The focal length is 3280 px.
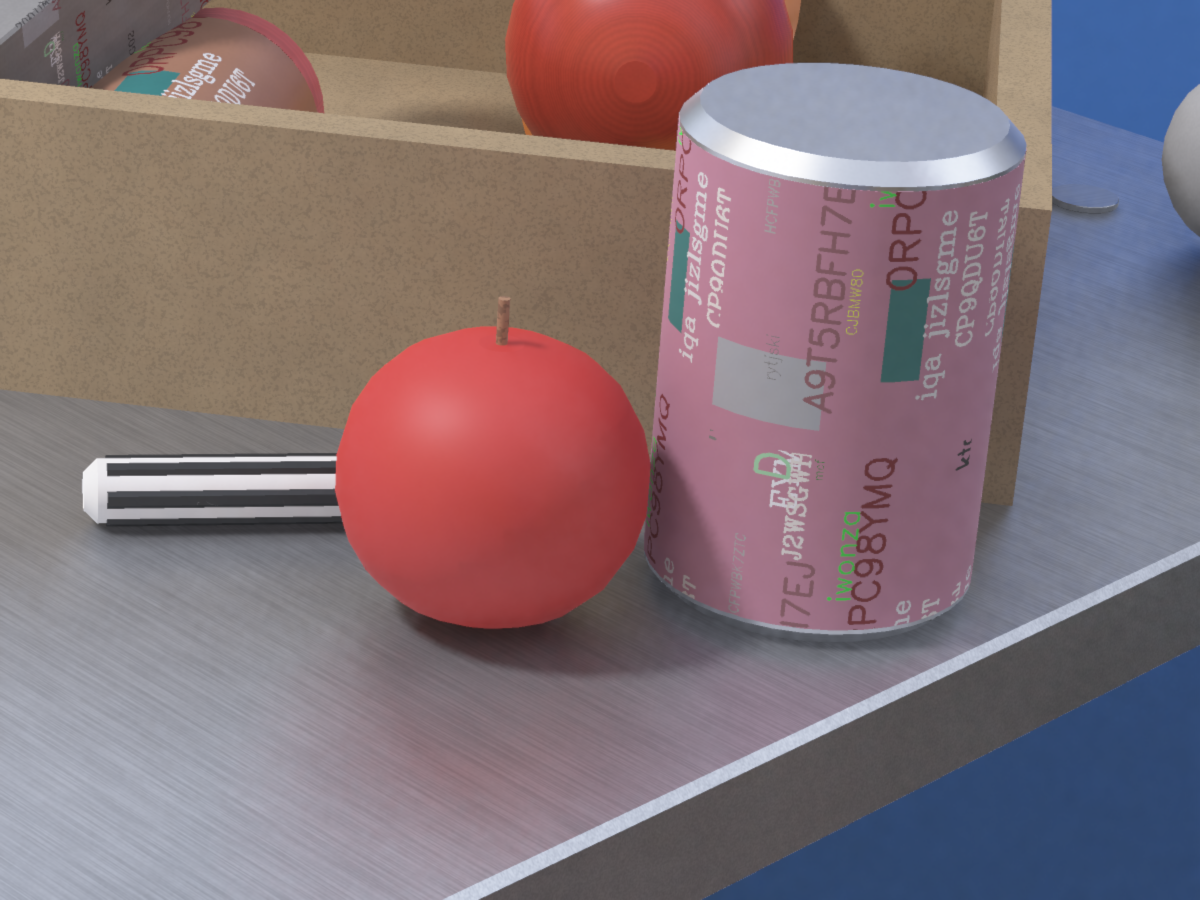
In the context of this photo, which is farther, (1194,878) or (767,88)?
(1194,878)

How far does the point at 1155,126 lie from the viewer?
1418 millimetres

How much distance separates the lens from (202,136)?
77.1cm

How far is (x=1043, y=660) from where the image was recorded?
0.733 meters

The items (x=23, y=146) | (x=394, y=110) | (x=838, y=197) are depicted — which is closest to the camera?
(x=838, y=197)

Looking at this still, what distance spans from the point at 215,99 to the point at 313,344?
0.080 metres

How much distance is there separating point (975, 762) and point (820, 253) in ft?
3.098

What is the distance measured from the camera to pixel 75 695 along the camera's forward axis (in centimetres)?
66.5

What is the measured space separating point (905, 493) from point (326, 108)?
36.8 cm

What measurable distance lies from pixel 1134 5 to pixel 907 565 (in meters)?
0.757

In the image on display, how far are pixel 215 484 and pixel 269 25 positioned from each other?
0.670ft

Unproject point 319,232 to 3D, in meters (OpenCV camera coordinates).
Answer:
(-0.067, -0.052, 0.777)

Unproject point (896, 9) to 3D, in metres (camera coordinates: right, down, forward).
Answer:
(0.093, -0.139, 1.032)

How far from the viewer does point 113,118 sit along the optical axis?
30.41 inches

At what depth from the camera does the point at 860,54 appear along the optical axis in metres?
1.039

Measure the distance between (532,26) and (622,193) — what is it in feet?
0.272

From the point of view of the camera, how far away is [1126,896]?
1.540m

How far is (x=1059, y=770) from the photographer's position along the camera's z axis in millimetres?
1549

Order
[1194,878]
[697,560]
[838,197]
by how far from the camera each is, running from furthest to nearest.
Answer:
1. [1194,878]
2. [697,560]
3. [838,197]

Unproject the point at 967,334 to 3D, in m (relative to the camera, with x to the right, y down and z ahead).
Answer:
(0.077, -0.024, 0.688)

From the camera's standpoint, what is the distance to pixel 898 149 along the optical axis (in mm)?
674

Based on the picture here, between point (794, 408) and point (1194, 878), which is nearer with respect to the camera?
point (794, 408)
